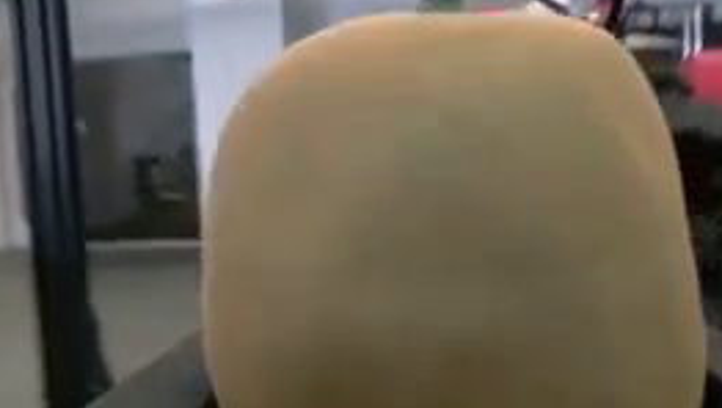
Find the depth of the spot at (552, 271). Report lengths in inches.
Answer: 3.0 in.
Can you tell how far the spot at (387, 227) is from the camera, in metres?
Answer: 0.076 m.
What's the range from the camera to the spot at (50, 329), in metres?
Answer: 0.684 m.
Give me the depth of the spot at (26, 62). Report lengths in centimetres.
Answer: 66.9 cm.
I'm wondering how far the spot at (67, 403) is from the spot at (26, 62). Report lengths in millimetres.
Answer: 264 mm.
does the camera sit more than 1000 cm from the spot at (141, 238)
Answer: No.
